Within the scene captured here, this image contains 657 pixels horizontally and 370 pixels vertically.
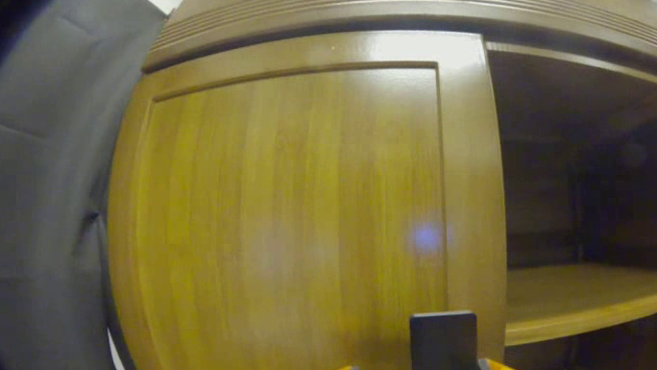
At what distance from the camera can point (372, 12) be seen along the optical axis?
0.186 metres

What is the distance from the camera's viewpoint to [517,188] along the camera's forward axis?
437 mm

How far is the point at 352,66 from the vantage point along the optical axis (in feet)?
0.594

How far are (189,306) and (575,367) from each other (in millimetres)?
610

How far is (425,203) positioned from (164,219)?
17.8cm

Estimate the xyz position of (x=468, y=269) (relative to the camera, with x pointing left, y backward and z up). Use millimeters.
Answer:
(-76, -151, -53)

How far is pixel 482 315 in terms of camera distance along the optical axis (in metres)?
0.145

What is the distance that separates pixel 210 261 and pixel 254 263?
33 mm

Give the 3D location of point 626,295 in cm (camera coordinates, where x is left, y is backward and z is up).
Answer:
(-24.6, -15.0, -10.3)

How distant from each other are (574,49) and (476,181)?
0.159 meters

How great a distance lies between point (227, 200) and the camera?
189 millimetres

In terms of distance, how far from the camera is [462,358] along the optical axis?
0.116 m

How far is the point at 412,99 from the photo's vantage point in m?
0.171

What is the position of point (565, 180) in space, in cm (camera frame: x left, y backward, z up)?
(-40.4, -41.8, 2.1)

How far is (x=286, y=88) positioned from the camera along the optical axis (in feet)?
0.618

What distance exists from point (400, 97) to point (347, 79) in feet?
0.116

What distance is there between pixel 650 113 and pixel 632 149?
0.102m

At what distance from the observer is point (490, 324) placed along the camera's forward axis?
0.469 feet
